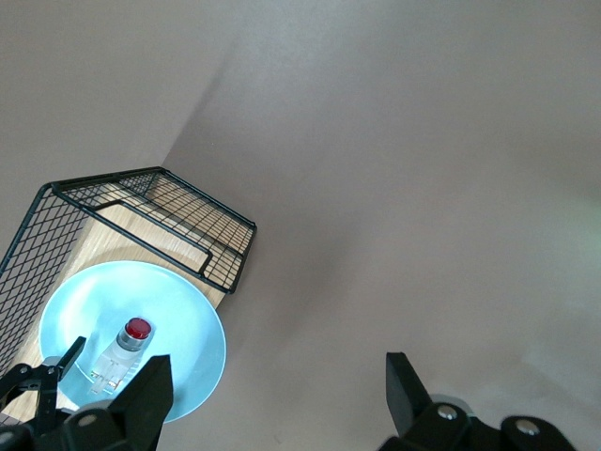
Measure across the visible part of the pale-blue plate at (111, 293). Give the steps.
Real span ≈ 18.0 cm
Edge pixels: (40, 322), (225, 354)
Span in pixels = sqrt((225 - 40)^2 + (354 - 322)^2) = 188 px
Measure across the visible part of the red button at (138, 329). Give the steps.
Real span ≈ 2.4 cm
Edge pixels: (130, 320), (146, 337)
Span in pixels = sqrt((146 - 130)^2 + (337 - 320)^2) = 23 px
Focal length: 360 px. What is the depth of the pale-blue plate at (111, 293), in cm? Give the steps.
Distance from the camera = focal length * real span / span in pixels = 360 * 18.0 / 188 = 34.5 cm
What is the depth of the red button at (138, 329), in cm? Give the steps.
Distance from the camera = focal length * real span / span in pixels = 360 * 2.4 / 23 = 37.6 cm
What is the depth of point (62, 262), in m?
0.37
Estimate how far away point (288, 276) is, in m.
0.54
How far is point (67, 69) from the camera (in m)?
0.46
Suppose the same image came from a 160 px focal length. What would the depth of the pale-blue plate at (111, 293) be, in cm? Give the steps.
Distance from the camera = focal length * real span / span in pixels = 160 * 18.0 / 188 = 15.3 cm
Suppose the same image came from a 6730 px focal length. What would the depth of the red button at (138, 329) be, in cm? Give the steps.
Distance from the camera = focal length * real span / span in pixels = 6730 * 2.4 / 23 = 702.3 cm
